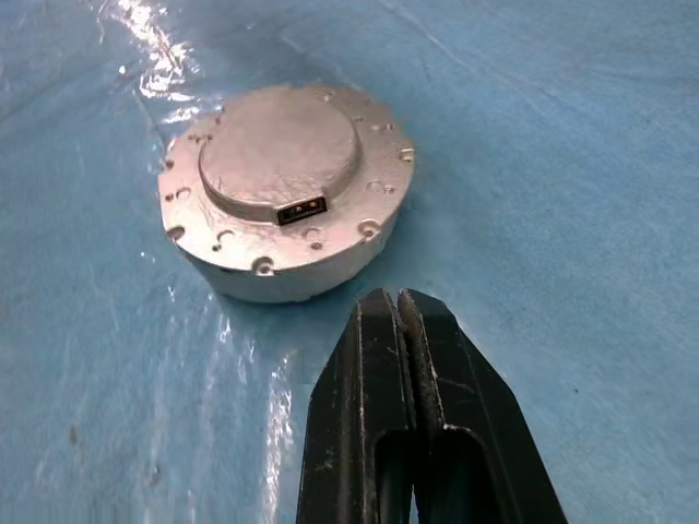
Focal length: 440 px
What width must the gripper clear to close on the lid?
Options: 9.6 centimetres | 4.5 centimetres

9.6 centimetres

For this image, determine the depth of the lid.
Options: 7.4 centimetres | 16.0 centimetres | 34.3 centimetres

16.0 centimetres

